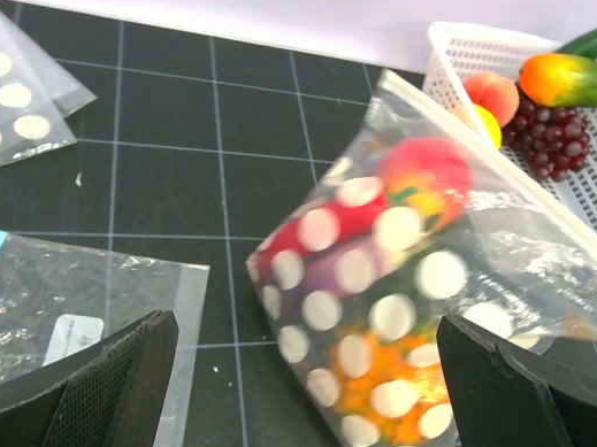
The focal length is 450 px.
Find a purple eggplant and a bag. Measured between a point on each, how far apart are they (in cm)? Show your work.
Purple eggplant: at (334, 271), depth ≈ 31.3 cm
Bag: at (362, 328), depth ≈ 30.4 cm
Offset in the image plane ≈ 4.2 cm
Depth offset = 31.3 − 30.4 = 0.9 cm
Total distance = √(offset in the image plane² + depth offset²) = √(4.2² + 0.9²) = 4.3 cm
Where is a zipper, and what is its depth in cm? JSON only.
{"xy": [523, 190], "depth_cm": 26.5}
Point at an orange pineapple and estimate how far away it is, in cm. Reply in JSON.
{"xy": [391, 386], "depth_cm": 30.0}
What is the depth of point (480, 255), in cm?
26.6
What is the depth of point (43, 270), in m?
0.36
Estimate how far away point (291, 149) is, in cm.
51.8
